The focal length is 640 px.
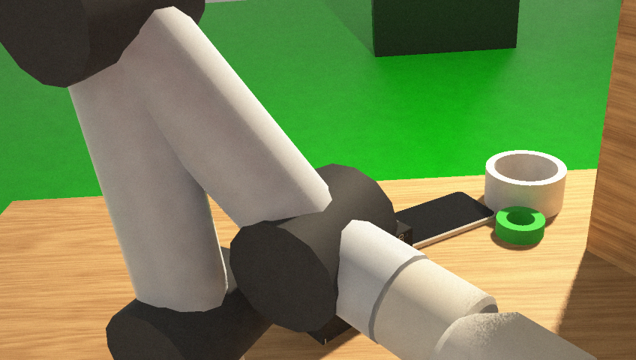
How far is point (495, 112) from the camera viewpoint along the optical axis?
8.846 feet

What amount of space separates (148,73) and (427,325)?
0.193 meters

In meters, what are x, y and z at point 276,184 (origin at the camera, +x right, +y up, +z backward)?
(-0.024, -0.003, -0.365)

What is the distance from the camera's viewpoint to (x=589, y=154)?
229.6 centimetres

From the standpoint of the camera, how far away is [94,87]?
33.2 cm

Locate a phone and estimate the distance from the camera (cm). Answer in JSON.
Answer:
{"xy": [444, 217], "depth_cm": 77.7}

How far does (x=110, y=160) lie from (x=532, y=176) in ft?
2.043

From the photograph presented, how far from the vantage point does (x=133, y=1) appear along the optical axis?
31.2cm

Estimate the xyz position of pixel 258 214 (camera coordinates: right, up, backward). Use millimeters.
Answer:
(-34, -20, -369)

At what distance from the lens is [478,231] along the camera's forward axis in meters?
0.760

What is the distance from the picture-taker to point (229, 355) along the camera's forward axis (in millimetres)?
407

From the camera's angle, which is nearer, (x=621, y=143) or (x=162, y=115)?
(x=162, y=115)

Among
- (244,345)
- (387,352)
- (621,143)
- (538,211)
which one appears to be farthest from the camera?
(538,211)

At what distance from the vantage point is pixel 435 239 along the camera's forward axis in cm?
74.2

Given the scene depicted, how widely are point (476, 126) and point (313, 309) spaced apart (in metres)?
2.319

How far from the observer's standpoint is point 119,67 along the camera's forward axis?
0.329 meters

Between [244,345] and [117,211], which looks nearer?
[117,211]

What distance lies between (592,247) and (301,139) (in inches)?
76.52
